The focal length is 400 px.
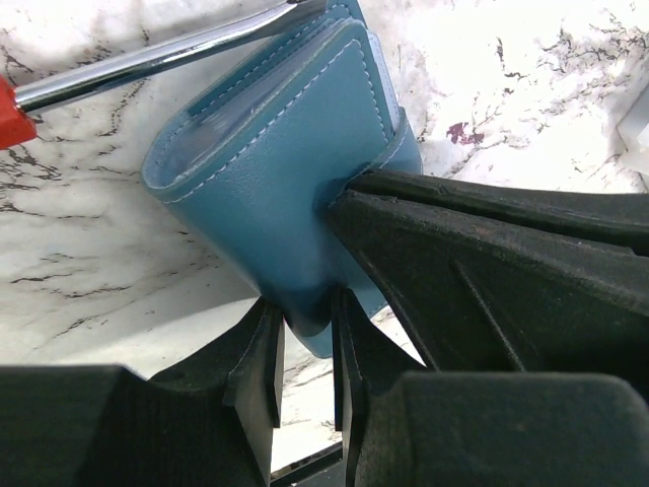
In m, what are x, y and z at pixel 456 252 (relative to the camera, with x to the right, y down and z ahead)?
(0.034, 0.001, 0.106)

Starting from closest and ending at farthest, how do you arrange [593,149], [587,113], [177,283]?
[177,283] < [587,113] < [593,149]

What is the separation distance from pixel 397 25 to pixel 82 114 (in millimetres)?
96

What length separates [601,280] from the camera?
88mm

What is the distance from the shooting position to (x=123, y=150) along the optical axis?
10.4cm

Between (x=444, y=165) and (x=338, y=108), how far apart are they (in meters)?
0.083

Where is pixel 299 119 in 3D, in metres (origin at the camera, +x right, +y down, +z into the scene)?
(-0.007, -0.034, 0.103)

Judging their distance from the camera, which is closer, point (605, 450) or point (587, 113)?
point (605, 450)

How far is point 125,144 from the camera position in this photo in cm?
10.4

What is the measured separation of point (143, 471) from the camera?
0.136ft

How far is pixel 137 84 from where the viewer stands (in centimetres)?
9.8

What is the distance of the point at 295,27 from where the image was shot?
0.102m

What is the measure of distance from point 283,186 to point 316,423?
17.7 cm

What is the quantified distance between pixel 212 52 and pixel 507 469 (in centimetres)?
9.9

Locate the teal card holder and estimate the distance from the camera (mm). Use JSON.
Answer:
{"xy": [274, 172], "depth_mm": 105}

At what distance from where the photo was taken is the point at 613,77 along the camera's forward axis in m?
0.211

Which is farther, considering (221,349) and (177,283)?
(177,283)

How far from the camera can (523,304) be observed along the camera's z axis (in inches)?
3.92
